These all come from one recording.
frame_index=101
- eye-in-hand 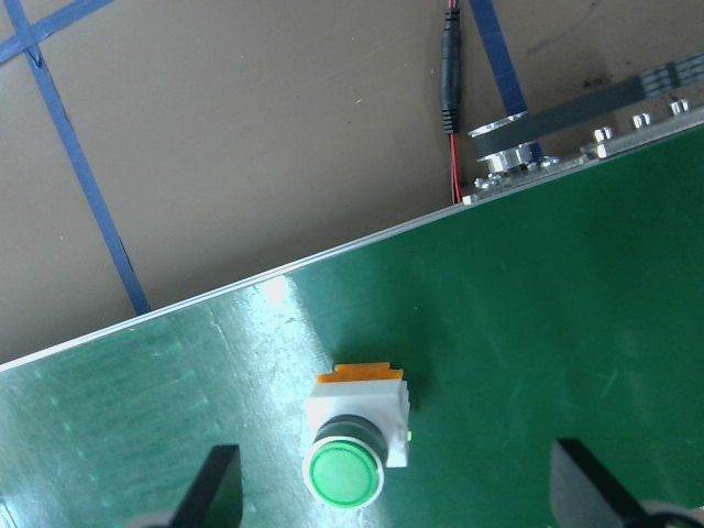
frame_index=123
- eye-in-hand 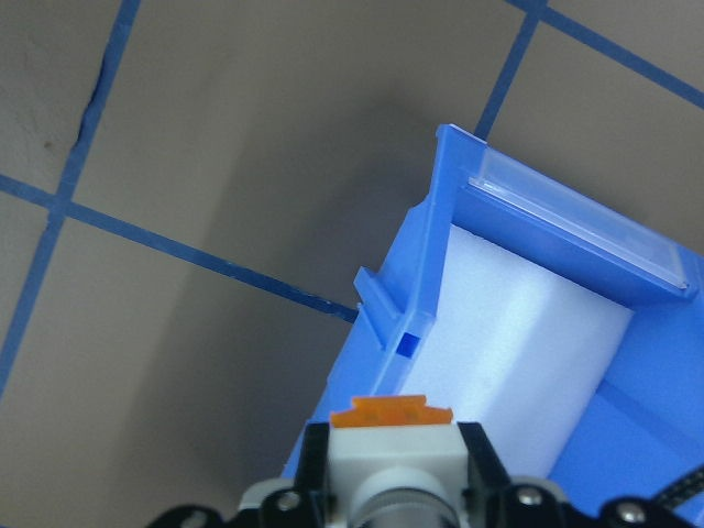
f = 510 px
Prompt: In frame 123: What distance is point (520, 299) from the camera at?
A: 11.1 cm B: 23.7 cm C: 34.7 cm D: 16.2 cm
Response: C

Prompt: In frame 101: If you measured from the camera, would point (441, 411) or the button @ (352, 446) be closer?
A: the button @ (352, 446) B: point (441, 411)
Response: A

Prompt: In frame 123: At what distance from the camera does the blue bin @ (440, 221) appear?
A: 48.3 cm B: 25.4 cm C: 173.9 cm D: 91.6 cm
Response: B

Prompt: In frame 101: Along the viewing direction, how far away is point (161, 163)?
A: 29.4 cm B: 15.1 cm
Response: A

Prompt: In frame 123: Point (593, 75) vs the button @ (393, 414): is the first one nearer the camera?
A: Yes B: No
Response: B

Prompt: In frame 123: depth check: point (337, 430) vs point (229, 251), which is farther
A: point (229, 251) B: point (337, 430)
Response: A

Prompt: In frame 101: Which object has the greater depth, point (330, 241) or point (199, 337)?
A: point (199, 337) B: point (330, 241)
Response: B

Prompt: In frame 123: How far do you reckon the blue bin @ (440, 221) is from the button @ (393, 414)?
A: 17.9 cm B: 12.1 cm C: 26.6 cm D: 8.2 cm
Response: B

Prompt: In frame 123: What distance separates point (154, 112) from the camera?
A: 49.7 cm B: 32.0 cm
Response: B

